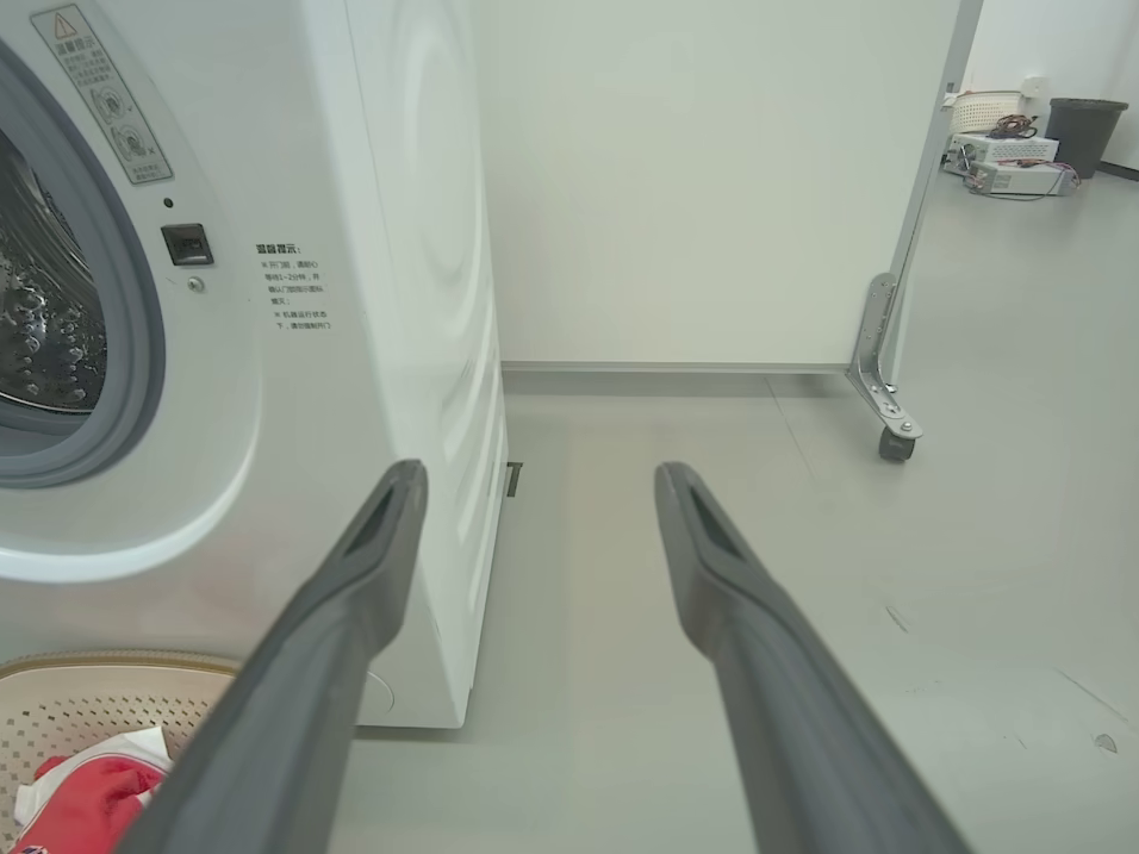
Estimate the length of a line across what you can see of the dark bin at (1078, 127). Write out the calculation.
Physical span ≈ 23.6 cm
Opposite edges: (1050, 114), (1107, 142)
Apparent span = √((1107 - 1050)² + (142 - 114)²) = 64 px
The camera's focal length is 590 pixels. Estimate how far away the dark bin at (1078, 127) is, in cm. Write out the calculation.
Distance = focal length · physical span / apparent span = 590 · 23.6 / 64 = 217.6 cm
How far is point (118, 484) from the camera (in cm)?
38.2
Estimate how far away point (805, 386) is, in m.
1.01
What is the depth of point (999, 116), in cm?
224.1
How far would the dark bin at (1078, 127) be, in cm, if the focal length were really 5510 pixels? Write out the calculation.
Distance = focal length · physical span / apparent span = 5510 · 23.6 / 64 = 2031.8 cm
